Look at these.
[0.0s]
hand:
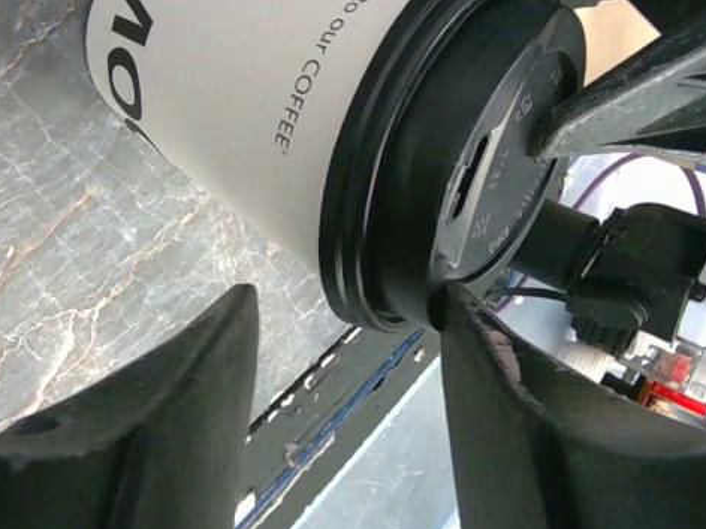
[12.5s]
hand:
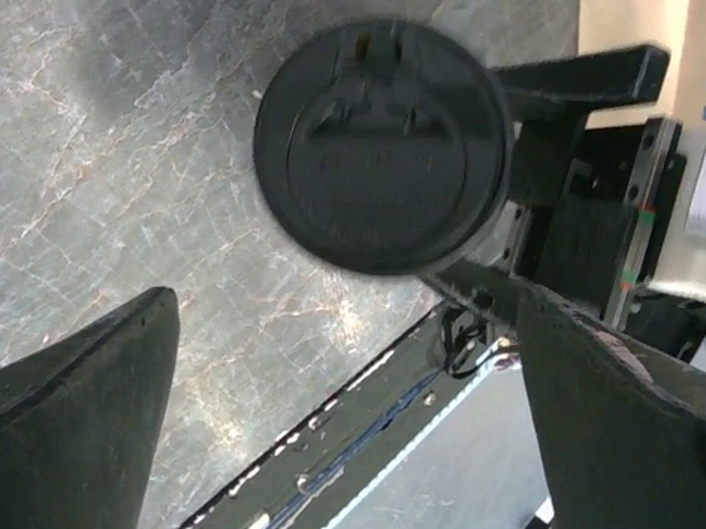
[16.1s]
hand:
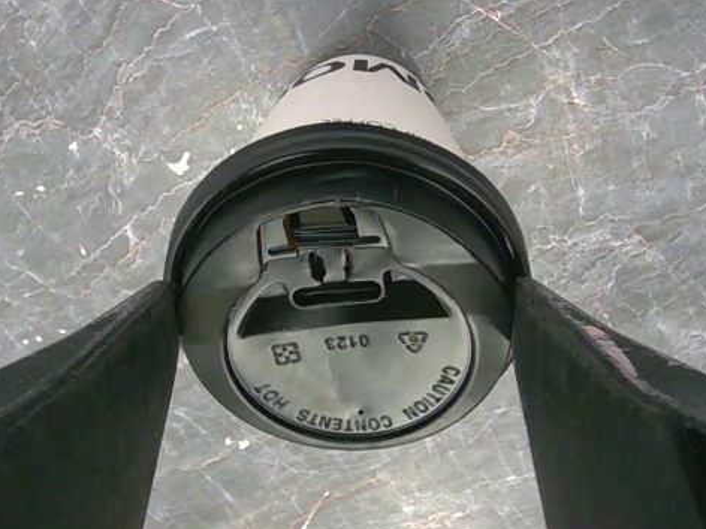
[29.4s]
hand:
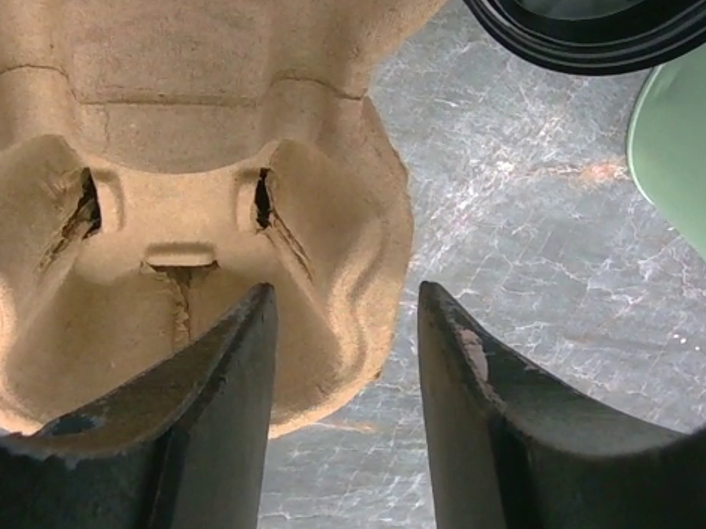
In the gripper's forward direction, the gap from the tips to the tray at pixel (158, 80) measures 1.0 cm.
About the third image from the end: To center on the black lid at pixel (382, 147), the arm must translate right.
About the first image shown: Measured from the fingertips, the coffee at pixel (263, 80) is 5.2 cm away.
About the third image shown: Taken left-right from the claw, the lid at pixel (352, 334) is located 0.2 cm right.
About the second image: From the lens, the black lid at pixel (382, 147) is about 20.9 cm away.
